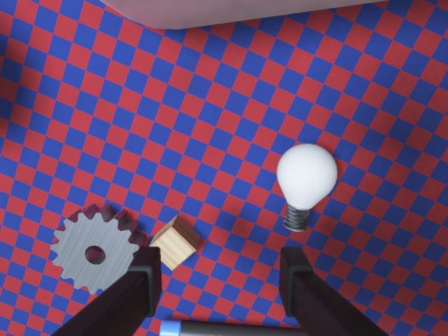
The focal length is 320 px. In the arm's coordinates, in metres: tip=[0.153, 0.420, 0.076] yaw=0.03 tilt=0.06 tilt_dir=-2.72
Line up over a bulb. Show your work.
Bulb: pixel (304, 181)
Spot straight below the gripper: (228, 198)
Error right in the picture ≈ 0.040 m
Error up in the picture ≈ 0.021 m
Picture right, in the arm's axes = (cos(yaw), sin(yaw)) = (cos(0.03), sin(0.03)) = (1.000, 0.030)
Picture up, in the arm's axes = (-sin(yaw), cos(yaw)) = (-0.030, 1.000)
Move = error right * picture right + error up * picture up = 0.040 * (1.000, 0.030) + 0.021 * (-0.030, 1.000) = (0.039, 0.022) m
Target = tip + move = (0.153, 0.420) + (0.039, 0.022) = (0.192, 0.442) m
Length of the move = sqrt(0.039^2 + 0.022^2) = 0.045 m
Lined up already (within 0.02 m)? 0.045 >= 0.02, so no
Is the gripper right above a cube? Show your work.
Cube: pixel (176, 242)
Spot straight below the gripper: (228, 198)
Error right in the picture ≈ -0.029 m
Error up in the picture ≈ -0.020 m
Picture right, in the arm's axes = (cos(yaw), sin(yaw)) = (cos(0.03), sin(0.03)) = (1.000, 0.030)
Picture up, in the arm's axes = (-sin(yaw), cos(yaw)) = (-0.030, 1.000)
Move = error right * picture right + error up * picture up = -0.029 * (1.000, 0.030) + (-0.020) * (-0.030, 1.000) = (-0.028, -0.021) m
Target = tip + move = (0.153, 0.420) + (-0.028, -0.021) = (0.125, 0.399) m
Length of the move = sqrt((-0.028)^2 + (-0.021)^2) = 0.035 m
Lined up (within 0.02 m)? 0.035 >= 0.02, so no
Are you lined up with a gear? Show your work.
Gear: pixel (92, 258)
Spot straight below the gripper: (228, 198)
Error right in the picture ≈ -0.084 m
Error up in the picture ≈ -0.037 m
Picture right, in the arm's axes = (cos(yaw), sin(yaw)) = (cos(0.03), sin(0.03)) = (1.000, 0.030)
Picture up, in the arm's axes = (-sin(yaw), cos(yaw)) = (-0.030, 1.000)
Move = error right * picture right + error up * picture up = -0.084 * (1.000, 0.030) + (-0.037) * (-0.030, 1.000) = (-0.083, -0.040) m
Target = tip + move = (0.153, 0.420) + (-0.083, -0.040) = (0.070, 0.380) m
Length of the move = sqrt((-0.083)^2 + (-0.040)^2) = 0.092 m
Lined up (within 0.02 m)? 0.092 >= 0.02, so no
